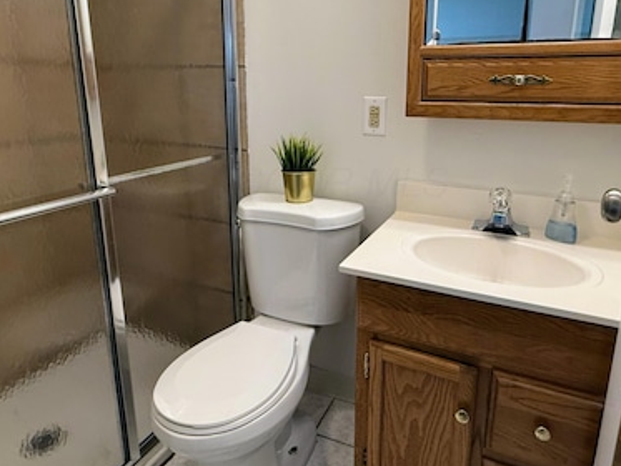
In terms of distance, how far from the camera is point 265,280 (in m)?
1.42

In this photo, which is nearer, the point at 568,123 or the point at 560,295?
the point at 560,295

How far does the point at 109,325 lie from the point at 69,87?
0.69 m

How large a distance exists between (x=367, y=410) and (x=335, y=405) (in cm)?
63

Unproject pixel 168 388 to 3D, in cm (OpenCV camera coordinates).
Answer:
(-35, 38, 116)

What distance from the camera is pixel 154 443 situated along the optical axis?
5.21ft

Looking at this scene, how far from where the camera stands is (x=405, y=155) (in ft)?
4.37

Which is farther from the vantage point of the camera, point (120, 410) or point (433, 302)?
point (120, 410)

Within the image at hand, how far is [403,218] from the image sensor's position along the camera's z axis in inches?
52.1

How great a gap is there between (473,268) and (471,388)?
0.33m

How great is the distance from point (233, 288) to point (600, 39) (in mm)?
1526

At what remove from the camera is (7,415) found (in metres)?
1.16

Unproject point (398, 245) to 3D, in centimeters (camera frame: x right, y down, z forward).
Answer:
(24, 3, 113)

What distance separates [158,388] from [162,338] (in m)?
0.44

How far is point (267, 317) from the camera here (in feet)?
4.84

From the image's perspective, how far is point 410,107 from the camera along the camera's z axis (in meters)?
1.14

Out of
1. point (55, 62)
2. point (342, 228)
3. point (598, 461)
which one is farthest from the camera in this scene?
point (342, 228)

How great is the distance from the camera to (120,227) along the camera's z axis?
1303 mm

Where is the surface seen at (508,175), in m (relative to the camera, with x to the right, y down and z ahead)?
(0.60, -0.18, 1.20)

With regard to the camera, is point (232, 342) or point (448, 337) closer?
point (448, 337)

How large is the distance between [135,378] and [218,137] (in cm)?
87

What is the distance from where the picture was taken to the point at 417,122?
1278 millimetres

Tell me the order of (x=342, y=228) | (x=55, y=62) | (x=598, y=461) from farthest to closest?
1. (x=342, y=228)
2. (x=55, y=62)
3. (x=598, y=461)
